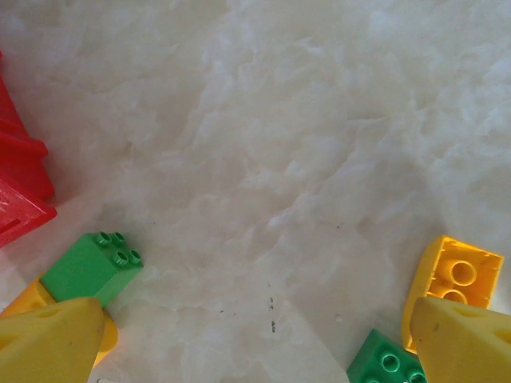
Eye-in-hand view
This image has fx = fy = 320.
Would a gripper nudging the yellow lego at 458,271 straight to the image's vertical midline push it left or right? Format: JSON
Answer: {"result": "left"}
If you extend the line from the yellow lego at 458,271 through the green lego at 98,266 beyond the green lego at 98,266, does it keep heading right or left horizontally? Format: JSON
Answer: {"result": "left"}
To open up the sideways distance to the green lego at 98,266, should the arm shift right or left as seen by the wrist camera? Format: JSON
Answer: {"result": "right"}
